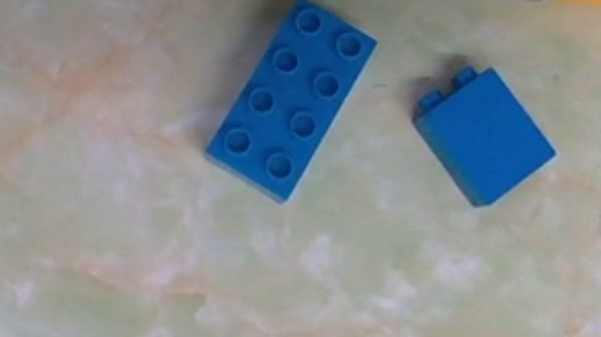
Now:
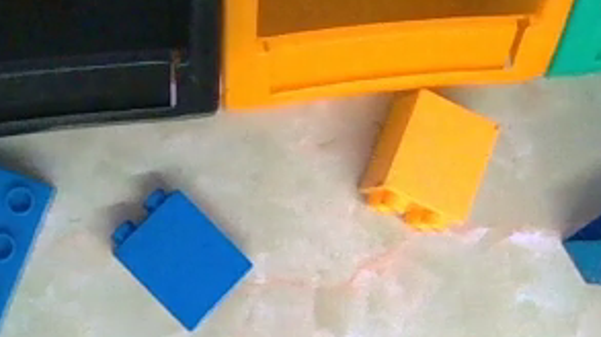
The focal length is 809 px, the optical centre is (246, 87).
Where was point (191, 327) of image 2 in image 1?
[482, 207]
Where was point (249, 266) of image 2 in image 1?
[551, 156]
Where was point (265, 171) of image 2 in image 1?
[567, 74]
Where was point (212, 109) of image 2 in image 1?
out of view
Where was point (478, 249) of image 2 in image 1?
out of view
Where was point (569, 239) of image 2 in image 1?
out of view
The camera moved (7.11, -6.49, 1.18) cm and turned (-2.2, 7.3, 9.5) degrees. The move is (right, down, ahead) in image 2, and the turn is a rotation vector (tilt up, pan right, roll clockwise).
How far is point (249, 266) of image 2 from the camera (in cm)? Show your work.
Match in image 1: (551, 156)
Lens distortion: small
Corrected for the turn = (551, 156) rotated by (2.2, -7.3, -9.5) degrees = (442, 82)
Parallax in x = 442 - 249 = 193 px
Pixels from centre = 442 - 246 = 196 px
Depth = (focal length * move right - pixels from centre * move ahead) / parallax = (809 * 7.11 - 196 * 1.18) / 193 = (5751.99 - 231.28) / 193 = 5520.71 / 193 = 28.6 cm
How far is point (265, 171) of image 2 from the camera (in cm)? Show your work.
Match in image 1: (567, 74)
Lens distortion: small
Corrected for the turn = (567, 74) rotated by (2.2, -7.3, -9.5) degrees = (445, 2)
Parallax in x = 445 - 265 = 180 px
Pixels from centre = 445 - 246 = 199 px
Depth = (focal length * move right - pixels from centre * move ahead) / parallax = (809 * 7.11 - 199 * 1.18) / 180 = (5751.99 - 234.82) / 180 = 5517.17 / 180 = 30.7 cm
